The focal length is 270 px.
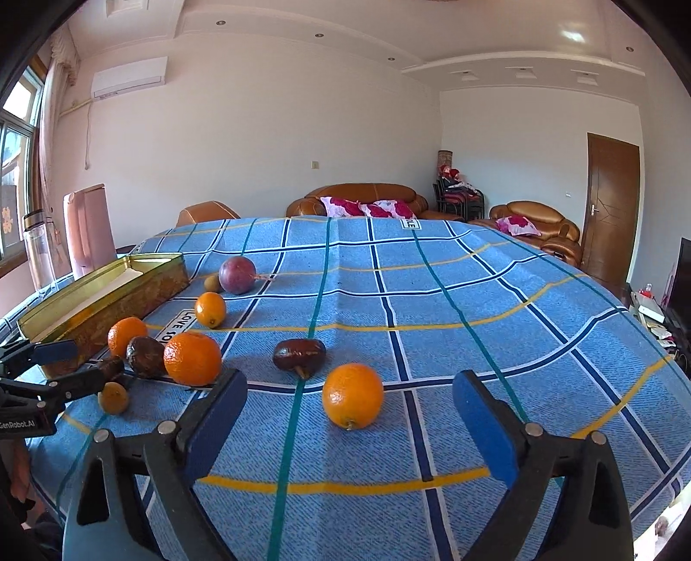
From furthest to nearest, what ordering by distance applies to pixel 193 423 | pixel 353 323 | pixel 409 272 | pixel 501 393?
pixel 409 272
pixel 353 323
pixel 501 393
pixel 193 423

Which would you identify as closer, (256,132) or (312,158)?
(256,132)

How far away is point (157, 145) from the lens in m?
1.677

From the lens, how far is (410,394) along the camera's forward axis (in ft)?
0.555

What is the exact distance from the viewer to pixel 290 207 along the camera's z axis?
273.9cm

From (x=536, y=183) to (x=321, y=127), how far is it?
10.051 feet

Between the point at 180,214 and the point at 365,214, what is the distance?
172.3cm

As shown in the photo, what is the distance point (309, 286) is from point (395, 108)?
3.973m

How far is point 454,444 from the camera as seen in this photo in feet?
0.422

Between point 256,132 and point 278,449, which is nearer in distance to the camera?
point 278,449

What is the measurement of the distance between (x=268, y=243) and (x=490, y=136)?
4.336 metres

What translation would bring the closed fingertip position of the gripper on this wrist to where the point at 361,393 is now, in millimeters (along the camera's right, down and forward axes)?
(6, 16, 8)

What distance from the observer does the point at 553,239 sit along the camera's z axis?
97.34 inches

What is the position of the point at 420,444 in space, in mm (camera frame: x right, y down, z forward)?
(41, 84, 131)

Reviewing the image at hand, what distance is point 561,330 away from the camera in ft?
0.608

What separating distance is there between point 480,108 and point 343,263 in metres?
4.551

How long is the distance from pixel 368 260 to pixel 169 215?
2.486 meters

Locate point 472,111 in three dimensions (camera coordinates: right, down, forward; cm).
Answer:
(202.8, -304.2, 320.1)

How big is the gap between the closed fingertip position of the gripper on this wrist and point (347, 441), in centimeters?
4.7

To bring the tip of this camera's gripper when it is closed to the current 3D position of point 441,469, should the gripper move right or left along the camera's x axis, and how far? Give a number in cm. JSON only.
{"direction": "right", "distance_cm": 4.9}

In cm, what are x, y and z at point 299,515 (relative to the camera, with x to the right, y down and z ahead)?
(-2.3, 10.3, 9.2)

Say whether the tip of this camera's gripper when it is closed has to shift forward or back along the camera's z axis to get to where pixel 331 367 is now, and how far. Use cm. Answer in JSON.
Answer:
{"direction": "forward", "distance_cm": 6.7}

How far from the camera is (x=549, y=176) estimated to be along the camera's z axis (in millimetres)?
2683

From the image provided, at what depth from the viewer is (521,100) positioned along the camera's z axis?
2514 mm

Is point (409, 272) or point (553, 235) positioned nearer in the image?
point (409, 272)

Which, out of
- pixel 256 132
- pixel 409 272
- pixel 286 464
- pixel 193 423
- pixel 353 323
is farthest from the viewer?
pixel 256 132

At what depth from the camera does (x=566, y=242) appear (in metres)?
2.366
